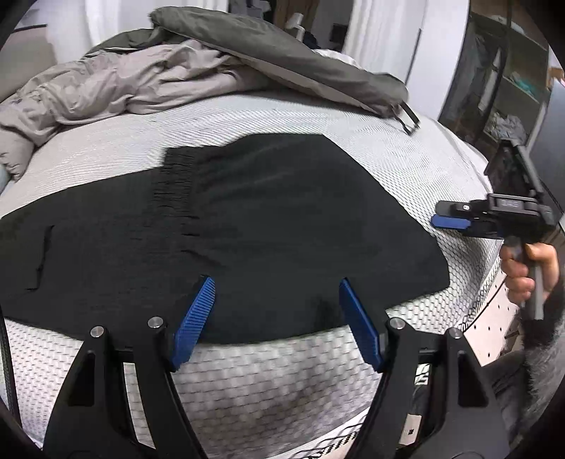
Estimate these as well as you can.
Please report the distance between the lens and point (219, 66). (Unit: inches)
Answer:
20.9 in.
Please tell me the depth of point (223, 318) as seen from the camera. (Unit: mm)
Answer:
142 mm.
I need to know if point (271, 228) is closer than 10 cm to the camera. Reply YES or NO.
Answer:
NO.
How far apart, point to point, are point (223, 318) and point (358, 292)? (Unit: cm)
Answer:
9.5 cm.
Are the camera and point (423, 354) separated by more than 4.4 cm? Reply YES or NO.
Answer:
YES.
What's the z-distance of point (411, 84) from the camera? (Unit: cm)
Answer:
181.9 cm.
